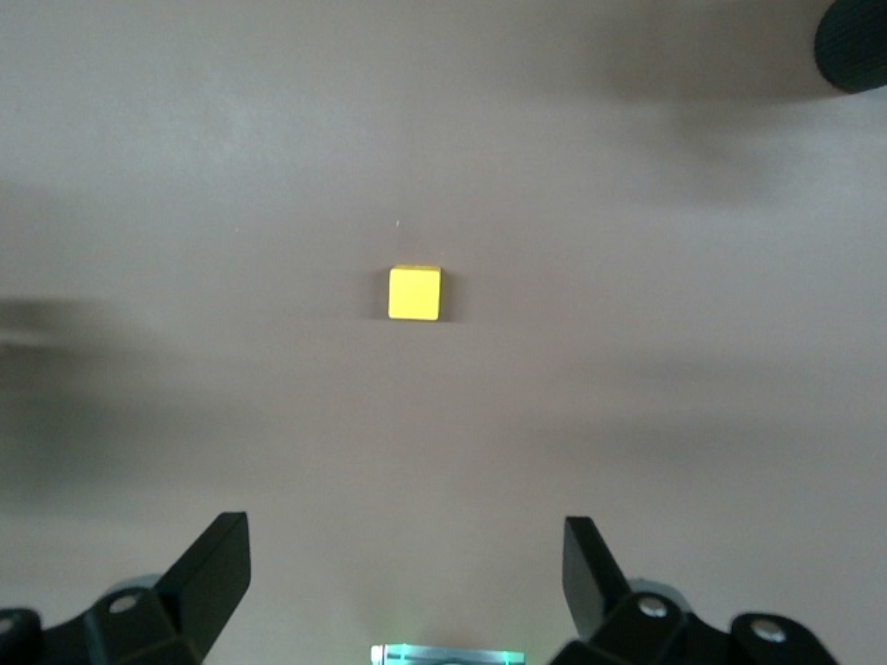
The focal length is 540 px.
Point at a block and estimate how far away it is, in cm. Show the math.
Position in the image: (415, 294)
Endpoints: (387, 291), (442, 294)
Span in pixels = √((442 - 387)² + (294 - 291)²) = 55 px
Physical span ≈ 5.5 cm
Depth = focal length · physical span / span in pixels = 540 · 5.5 / 55 = 54.0 cm
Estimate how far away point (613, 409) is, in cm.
60.5
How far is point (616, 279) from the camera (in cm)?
57.4
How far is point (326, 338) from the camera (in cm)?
59.7
